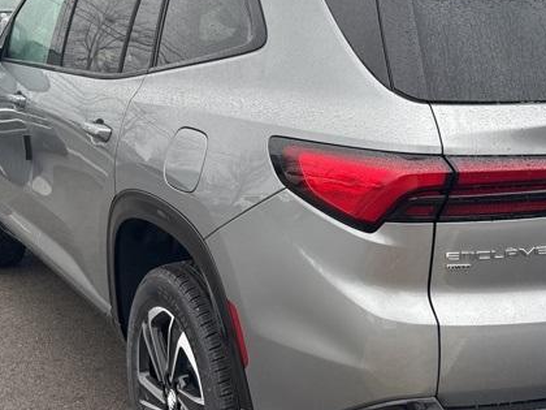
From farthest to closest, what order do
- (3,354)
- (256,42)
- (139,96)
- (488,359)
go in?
1. (3,354)
2. (139,96)
3. (256,42)
4. (488,359)

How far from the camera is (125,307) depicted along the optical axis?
10.9 ft

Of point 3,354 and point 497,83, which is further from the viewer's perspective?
point 3,354

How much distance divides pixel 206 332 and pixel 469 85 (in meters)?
0.99

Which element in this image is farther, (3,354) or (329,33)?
(3,354)

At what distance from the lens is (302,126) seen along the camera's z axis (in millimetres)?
2228

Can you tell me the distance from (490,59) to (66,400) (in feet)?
8.16

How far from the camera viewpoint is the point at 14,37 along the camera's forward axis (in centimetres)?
464

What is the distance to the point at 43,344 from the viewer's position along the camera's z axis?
4526 mm

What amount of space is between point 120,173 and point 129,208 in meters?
0.14

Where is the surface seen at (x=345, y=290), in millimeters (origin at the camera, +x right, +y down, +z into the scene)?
(156, 185, 2076)

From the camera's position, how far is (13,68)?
14.7 ft

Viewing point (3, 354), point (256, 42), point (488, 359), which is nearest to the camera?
point (488, 359)

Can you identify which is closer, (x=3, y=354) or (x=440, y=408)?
(x=440, y=408)

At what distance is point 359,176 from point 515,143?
0.33 meters

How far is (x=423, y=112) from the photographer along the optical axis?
2.02 meters

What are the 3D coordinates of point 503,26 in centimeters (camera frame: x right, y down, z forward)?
(52, -40, 216)

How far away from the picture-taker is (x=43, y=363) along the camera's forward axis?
430 cm

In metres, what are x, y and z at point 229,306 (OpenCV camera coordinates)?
(-0.11, 0.26, 2.43)

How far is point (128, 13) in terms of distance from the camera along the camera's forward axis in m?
3.41

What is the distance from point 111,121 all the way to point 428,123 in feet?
4.83

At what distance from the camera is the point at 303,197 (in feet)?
7.11

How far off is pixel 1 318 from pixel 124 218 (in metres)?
2.11
